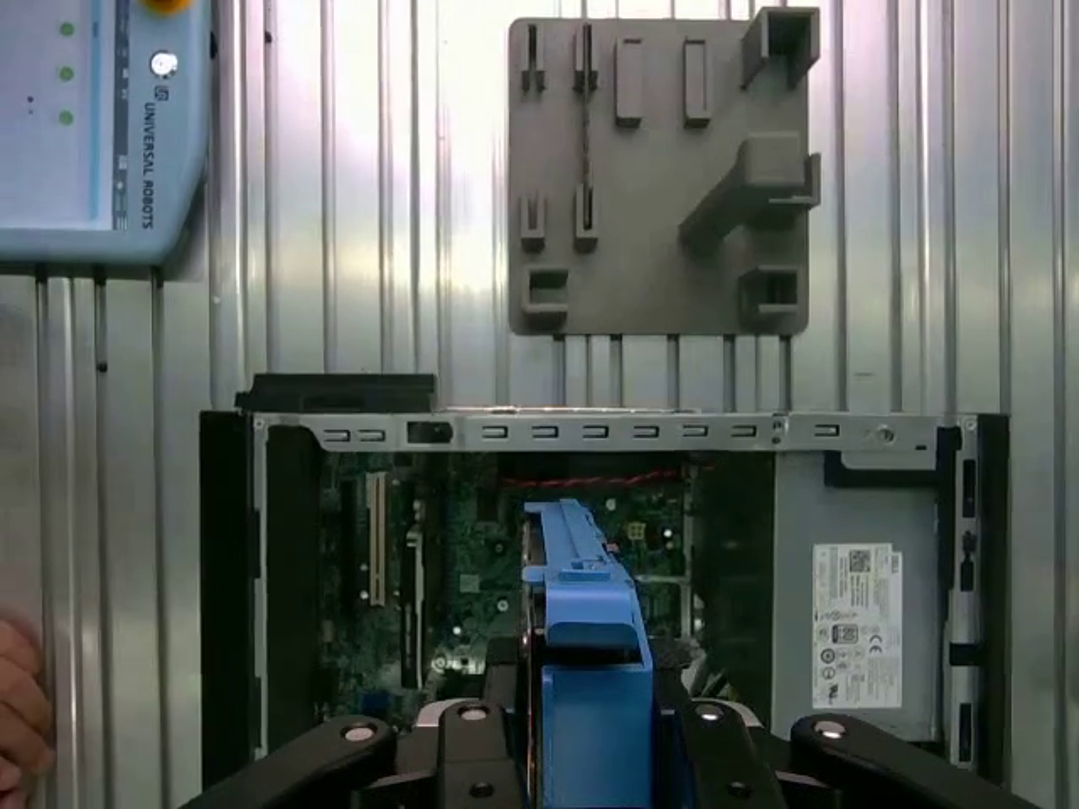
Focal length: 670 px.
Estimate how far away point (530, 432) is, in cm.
29.2
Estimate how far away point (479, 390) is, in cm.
46.7
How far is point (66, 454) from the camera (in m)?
0.463
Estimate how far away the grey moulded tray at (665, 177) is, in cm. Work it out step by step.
Actual size ≈ 20.2 cm
Opposite edges: (509, 171), (818, 171)
Size in the image = 818 - 509 = 309 px
Depth = focal length · actual size / size in the image = 670 · 20.2 / 309 = 43.8 cm
